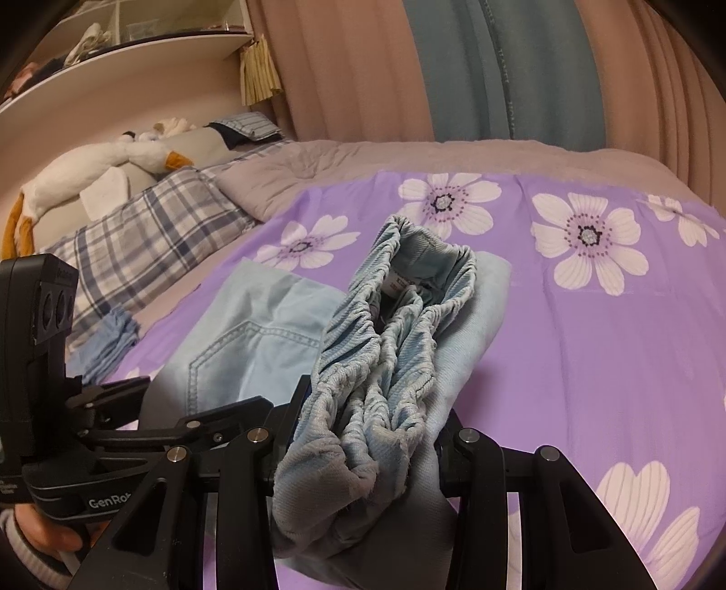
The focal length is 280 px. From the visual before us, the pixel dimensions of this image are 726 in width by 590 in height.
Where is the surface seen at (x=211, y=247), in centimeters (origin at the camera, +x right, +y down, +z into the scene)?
(-43.9, -18.9, 71.4)

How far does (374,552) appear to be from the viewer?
63 millimetres

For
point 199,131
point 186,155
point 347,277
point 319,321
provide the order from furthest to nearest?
point 199,131
point 186,155
point 347,277
point 319,321

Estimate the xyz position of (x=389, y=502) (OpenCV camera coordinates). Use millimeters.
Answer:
(8, 56, 68)

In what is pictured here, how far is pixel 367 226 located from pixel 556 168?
582mm

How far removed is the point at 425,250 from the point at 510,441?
0.553ft

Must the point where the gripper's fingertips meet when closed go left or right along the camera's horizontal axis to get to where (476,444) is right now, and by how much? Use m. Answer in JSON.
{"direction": "right", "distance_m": 0.033}

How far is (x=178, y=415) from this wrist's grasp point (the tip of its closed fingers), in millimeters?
112

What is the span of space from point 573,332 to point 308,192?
2.142 ft

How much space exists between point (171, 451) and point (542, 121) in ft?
4.464

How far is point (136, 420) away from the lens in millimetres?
122

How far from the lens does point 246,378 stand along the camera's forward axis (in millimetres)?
166

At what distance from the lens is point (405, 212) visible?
21.21 inches

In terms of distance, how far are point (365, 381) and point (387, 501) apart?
4.2 cm

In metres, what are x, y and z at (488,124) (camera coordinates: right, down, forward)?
(0.543, -0.813, 0.925)

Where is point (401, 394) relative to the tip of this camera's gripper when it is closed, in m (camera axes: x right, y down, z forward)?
(0.012, -0.009, -0.039)

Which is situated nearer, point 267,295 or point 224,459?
point 224,459

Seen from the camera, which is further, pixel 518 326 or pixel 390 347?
pixel 518 326

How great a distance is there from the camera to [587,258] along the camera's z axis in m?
0.319

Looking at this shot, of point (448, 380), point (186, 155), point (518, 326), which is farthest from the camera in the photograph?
point (186, 155)

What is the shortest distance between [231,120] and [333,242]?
3.395 ft

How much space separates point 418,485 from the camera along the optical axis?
7.0 centimetres

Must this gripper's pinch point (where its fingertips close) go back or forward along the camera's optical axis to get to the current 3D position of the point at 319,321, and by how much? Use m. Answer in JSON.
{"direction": "forward", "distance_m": 0.058}

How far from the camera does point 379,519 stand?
6.9 cm

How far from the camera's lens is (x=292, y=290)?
0.201 metres

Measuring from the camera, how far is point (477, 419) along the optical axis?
0.206m
